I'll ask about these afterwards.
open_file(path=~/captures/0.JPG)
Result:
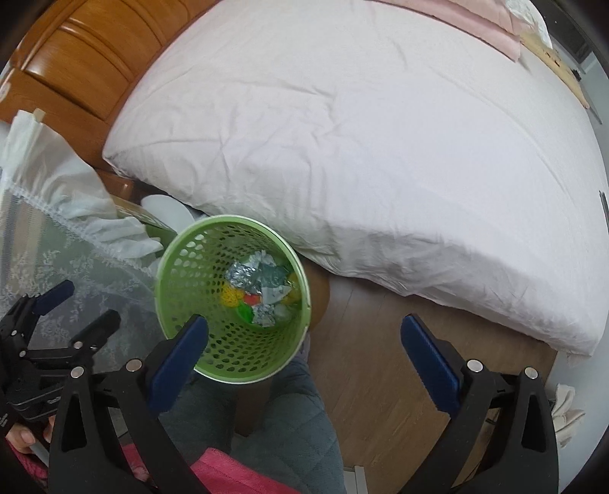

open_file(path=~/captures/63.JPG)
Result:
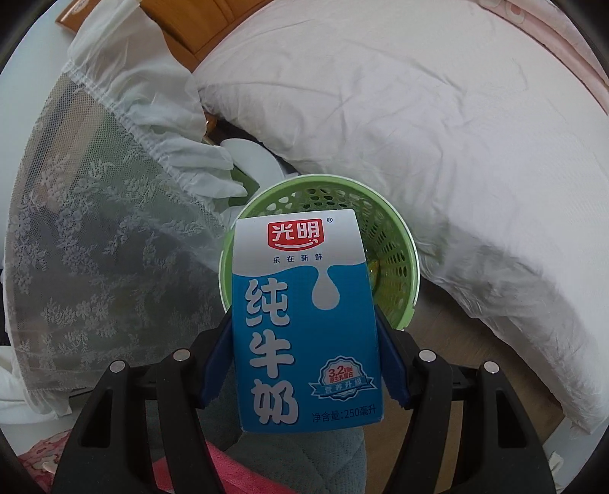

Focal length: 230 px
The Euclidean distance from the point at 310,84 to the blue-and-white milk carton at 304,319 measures 45.5 centimetres.
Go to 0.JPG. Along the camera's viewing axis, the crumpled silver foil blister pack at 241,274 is 54.4 centimetres out.
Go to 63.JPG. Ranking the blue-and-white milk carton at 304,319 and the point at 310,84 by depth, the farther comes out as the point at 310,84.
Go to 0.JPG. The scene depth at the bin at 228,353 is 38.4 centimetres.
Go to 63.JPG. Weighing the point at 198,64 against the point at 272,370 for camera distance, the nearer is the point at 272,370.
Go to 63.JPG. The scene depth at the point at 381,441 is 68.3 centimetres.
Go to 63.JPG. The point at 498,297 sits 28.3 centimetres from the camera.
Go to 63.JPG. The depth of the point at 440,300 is 66.4 centimetres.
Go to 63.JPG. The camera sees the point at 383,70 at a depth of 34.2 centimetres.
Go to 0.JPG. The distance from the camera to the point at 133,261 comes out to 30.2 centimetres.
